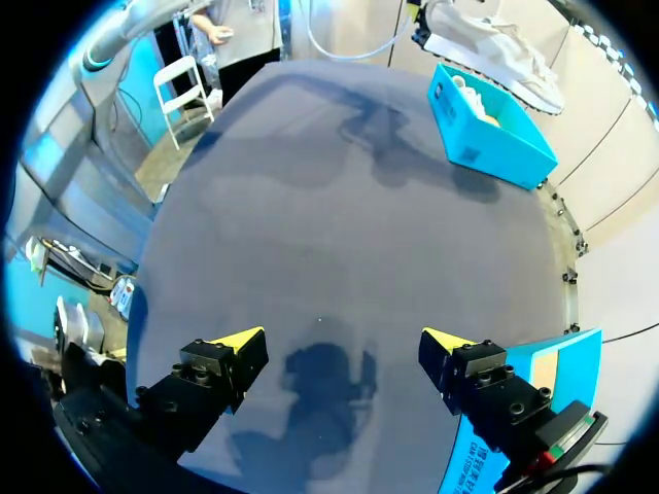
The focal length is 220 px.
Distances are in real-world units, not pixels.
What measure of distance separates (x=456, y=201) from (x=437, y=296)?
0.205m

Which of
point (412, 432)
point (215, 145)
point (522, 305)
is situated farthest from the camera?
point (215, 145)

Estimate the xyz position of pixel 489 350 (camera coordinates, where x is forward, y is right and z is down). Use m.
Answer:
(0.064, 0.057, 0.038)

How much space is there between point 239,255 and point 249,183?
5.84 inches

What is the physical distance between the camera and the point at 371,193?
1.248ft

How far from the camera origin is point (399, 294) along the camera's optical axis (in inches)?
12.51

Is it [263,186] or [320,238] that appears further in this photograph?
[263,186]

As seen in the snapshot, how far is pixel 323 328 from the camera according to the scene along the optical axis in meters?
0.294

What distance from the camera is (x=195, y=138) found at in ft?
4.852

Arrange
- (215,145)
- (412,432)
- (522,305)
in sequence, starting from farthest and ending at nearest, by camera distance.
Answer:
(215,145)
(522,305)
(412,432)

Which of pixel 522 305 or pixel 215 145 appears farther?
pixel 215 145

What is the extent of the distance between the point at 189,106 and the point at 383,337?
2.995 m

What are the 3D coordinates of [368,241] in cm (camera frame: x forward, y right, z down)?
(34.6, 3.8, -1.9)

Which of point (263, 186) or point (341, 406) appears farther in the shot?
point (263, 186)

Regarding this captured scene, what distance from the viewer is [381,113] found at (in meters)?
0.482

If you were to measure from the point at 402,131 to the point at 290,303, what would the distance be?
45.8 centimetres

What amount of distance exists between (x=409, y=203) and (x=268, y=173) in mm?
276

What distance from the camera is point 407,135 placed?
45.3 centimetres

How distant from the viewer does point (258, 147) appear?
1.358 ft

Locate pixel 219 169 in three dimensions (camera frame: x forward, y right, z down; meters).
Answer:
(0.389, -0.269, -0.182)

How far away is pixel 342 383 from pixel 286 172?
14.86 inches

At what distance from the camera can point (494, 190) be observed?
0.414 m

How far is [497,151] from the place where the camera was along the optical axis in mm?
359
